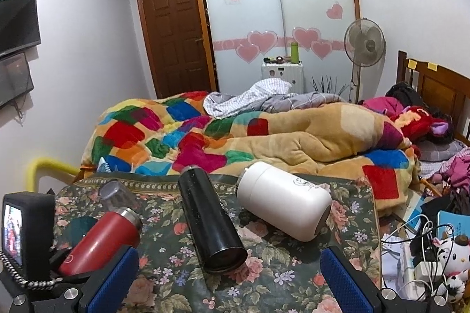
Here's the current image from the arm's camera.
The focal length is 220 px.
Operator: A curtain is raised over the photo from its bottom edge. Which of the yellow tube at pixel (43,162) or the red flask at pixel (119,228) gets covered first?
Robot: the red flask
Operator: Dragging both straight at the camera, does the yellow tube reach it before the black tumbler?
Robot: no
Operator: Imagine looking back at the camera from the far side of the scene. Would the red flask at pixel (119,228) be on your right or left compared to the yellow tube?
Robot: left
Operator: Which side should I shove the yellow tube from, left or right, so it slides out of the frame across the more distant side edge?
Robot: left
Operator: Turn the photo upside down with a half-turn. Is the white flask at pixel (297,206) then to the right or left of the red flask at pixel (119,228)?
Robot: left
Operator: Suppose the gripper picks items starting from the bottom of the frame and working up. Which of the red flask at pixel (119,228) or the yellow tube does it pick first?
Robot: the red flask
